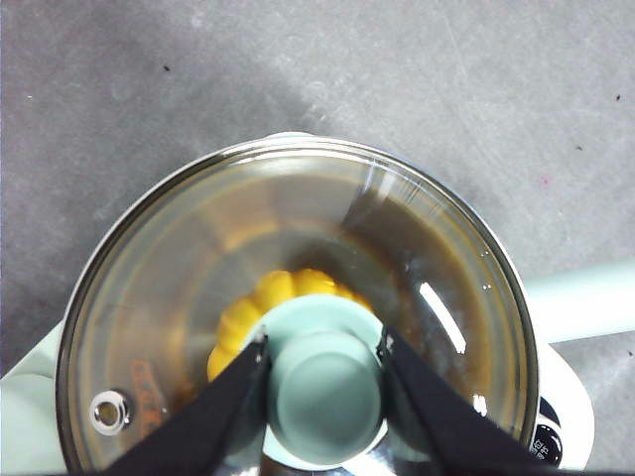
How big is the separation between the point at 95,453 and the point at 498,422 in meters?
0.129

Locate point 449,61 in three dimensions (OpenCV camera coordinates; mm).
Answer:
(90, -127, 325)

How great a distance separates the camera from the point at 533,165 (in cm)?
32.3

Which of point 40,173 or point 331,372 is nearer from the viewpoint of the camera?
point 331,372

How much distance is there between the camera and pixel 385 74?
318mm

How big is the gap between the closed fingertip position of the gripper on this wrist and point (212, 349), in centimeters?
5.4

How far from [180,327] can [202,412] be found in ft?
0.252

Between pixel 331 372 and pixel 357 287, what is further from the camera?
pixel 357 287

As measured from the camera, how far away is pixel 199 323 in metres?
0.157

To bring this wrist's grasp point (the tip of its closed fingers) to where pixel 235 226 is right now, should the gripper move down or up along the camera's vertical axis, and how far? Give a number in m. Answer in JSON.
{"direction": "up", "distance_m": 0.034}

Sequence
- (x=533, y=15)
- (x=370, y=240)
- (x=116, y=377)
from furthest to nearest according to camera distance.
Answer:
(x=533, y=15)
(x=370, y=240)
(x=116, y=377)

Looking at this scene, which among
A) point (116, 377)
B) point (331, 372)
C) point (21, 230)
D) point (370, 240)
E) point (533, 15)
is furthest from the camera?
point (533, 15)

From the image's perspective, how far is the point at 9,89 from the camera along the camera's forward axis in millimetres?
288

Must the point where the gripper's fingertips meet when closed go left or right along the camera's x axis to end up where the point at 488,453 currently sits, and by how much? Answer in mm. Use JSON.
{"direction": "right", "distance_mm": 24}

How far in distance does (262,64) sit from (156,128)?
0.083 m

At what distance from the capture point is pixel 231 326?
0.160 m

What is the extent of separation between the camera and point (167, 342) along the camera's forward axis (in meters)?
0.153

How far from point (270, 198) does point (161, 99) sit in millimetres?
178

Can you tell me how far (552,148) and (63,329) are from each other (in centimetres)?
32.0

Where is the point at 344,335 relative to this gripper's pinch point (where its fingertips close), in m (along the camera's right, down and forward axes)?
(0.004, -0.005, -0.011)

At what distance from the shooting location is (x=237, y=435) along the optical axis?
0.090 metres

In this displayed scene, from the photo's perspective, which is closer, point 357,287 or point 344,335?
point 344,335

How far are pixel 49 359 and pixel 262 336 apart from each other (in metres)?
0.154

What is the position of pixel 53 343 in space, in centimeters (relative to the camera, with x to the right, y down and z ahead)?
(-13.1, 5.1, 21.8)

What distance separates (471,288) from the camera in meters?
0.166

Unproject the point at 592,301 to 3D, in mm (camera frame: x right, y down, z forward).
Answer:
(112, 27, 190)

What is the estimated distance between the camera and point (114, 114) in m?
0.294
